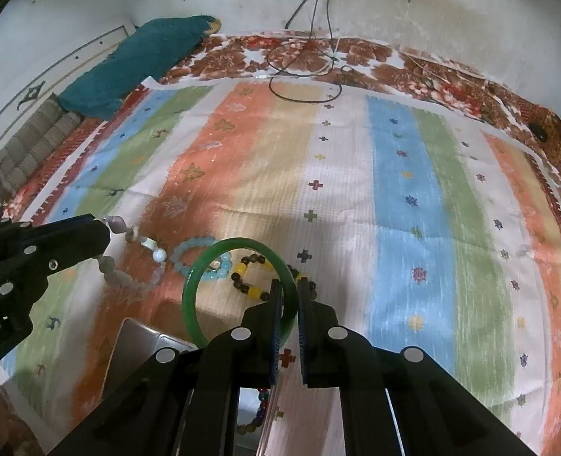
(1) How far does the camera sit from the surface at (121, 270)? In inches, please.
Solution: Around 10.1 inches.
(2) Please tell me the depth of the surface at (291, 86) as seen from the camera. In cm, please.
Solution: Around 51.5 centimetres.
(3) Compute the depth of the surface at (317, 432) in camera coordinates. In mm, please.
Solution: Around 163 millimetres.
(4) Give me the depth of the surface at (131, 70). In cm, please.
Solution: Around 54.2 centimetres.
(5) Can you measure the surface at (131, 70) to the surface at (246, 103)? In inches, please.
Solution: Around 18.5 inches.
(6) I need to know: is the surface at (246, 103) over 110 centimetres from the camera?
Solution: No.
